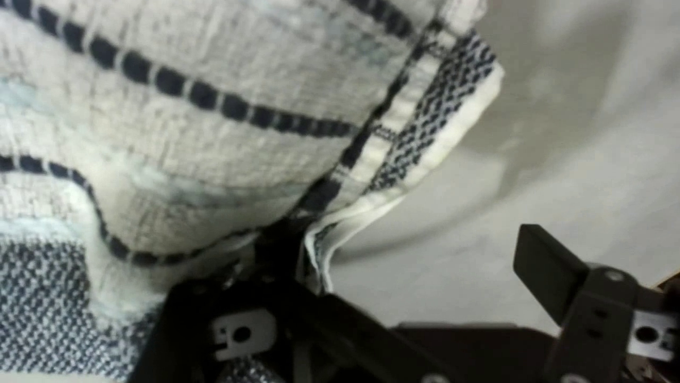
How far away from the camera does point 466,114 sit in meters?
0.10

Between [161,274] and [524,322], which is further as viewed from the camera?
[524,322]

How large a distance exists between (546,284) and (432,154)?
0.07 metres

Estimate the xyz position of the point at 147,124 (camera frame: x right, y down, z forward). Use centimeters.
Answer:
(-4.2, -1.5, 8.4)

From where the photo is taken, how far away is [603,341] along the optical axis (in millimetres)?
82

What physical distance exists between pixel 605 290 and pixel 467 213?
0.272 feet

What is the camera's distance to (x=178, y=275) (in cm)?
11.3

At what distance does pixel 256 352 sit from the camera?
11.6cm

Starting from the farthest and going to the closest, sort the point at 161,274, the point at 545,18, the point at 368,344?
the point at 545,18 > the point at 161,274 > the point at 368,344

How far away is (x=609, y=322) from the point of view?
89 millimetres

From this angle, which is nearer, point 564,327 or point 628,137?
point 564,327

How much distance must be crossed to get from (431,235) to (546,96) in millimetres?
80

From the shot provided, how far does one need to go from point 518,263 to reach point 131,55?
151 mm

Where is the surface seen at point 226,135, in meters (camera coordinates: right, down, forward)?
(-0.026, -0.013, 0.087)

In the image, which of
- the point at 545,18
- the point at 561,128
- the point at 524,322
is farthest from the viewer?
the point at 524,322

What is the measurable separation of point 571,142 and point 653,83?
37mm

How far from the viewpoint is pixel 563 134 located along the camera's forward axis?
0.17 m

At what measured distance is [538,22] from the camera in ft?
0.43

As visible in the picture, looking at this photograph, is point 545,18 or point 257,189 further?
point 545,18

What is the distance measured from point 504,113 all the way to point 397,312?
0.440ft

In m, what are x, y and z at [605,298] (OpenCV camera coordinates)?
(0.066, 0.027, 0.098)

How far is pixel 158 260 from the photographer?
106mm

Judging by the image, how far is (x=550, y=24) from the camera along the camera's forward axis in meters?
0.13
